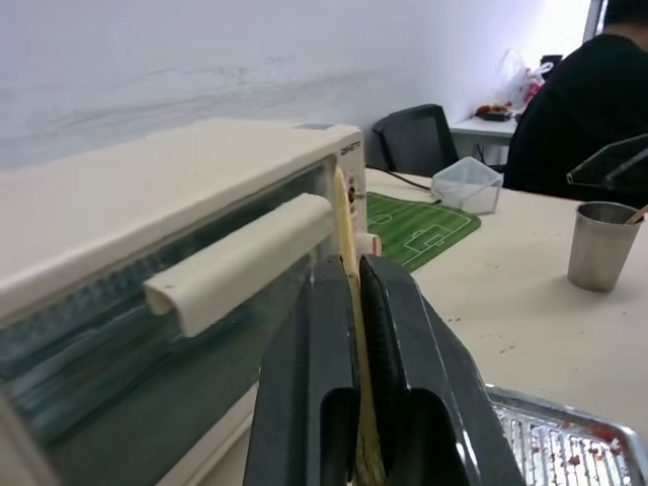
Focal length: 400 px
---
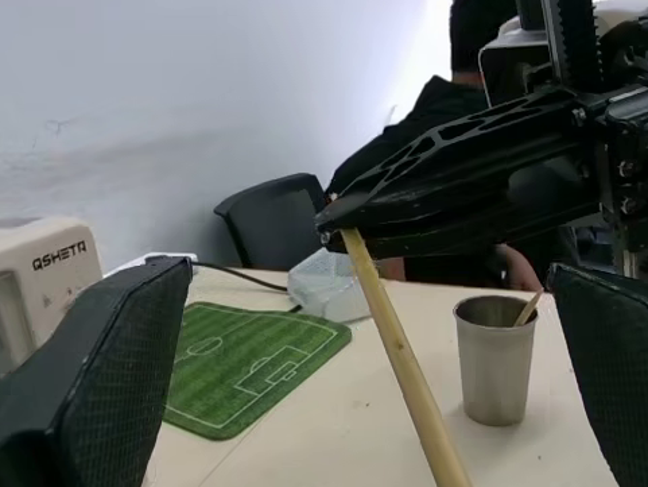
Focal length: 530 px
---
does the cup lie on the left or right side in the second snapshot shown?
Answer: right
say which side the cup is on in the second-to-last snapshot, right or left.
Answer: right
